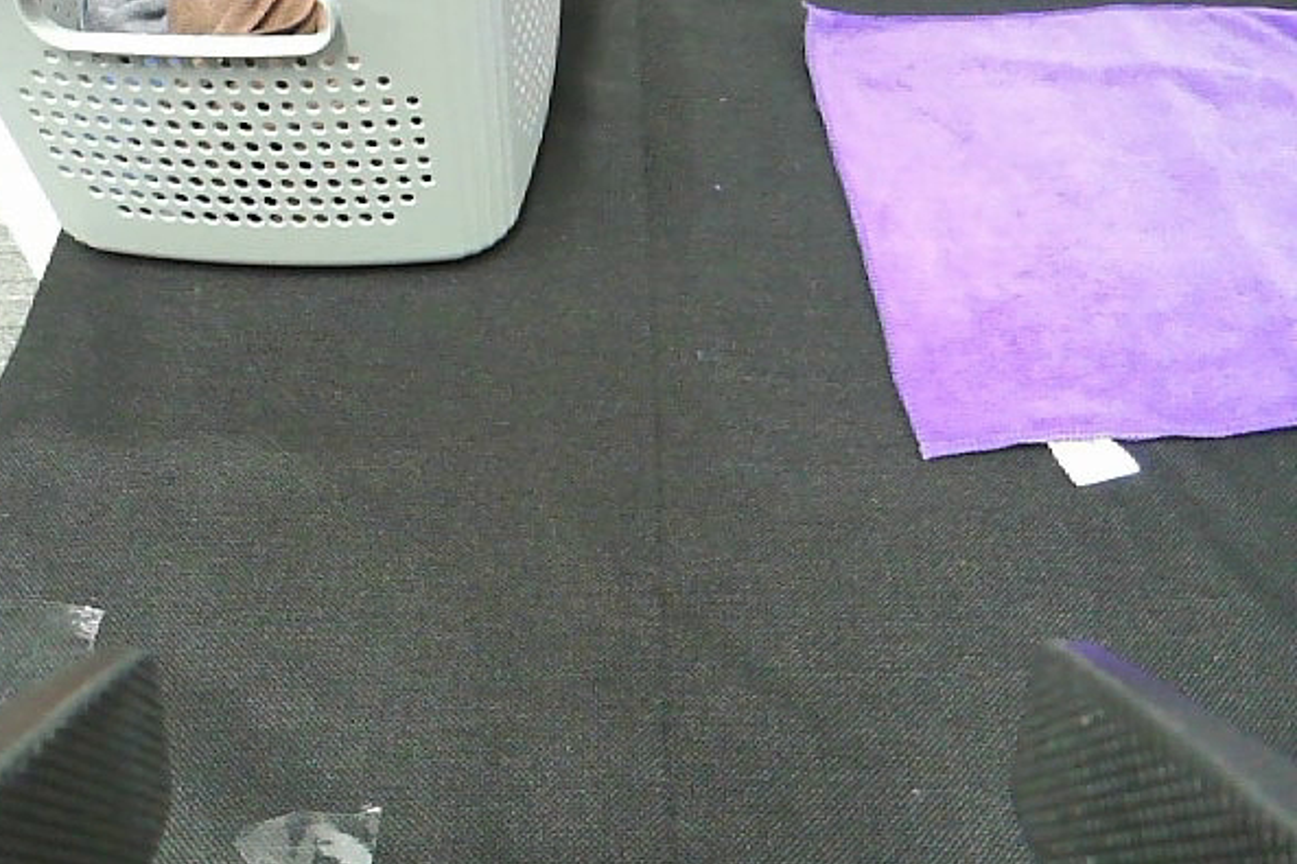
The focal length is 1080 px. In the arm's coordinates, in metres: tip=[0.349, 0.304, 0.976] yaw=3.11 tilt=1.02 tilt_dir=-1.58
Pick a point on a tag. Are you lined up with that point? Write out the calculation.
Tag: at (1096, 462)
Spot straight below the gripper: below the picture
Gap right in the picture ~ 0.180 m
Gap up in the picture ~ 0.185 m
Picture right, in the arm's axes = (cos(yaw), sin(yaw)) = (cos(3.11), sin(3.11)) = (-1.000, 0.032)
Picture up, in the arm's axes = (-sin(yaw), cos(yaw)) = (-0.032, -1.000)
Move = gap right * picture right + gap up * picture up = 0.180 * (-1.000, 0.032) + 0.185 * (-0.032, -1.000) = (-0.186, -0.179) m
New position = tip + move = (0.349, 0.304) + (-0.186, -0.179) = (0.163, 0.125) m
Length of the move = sqrt((-0.186)**2 + (-0.179)**2) = 0.258 m
Lined up (within 0.02 m)? 0.258 >= 0.02, so no
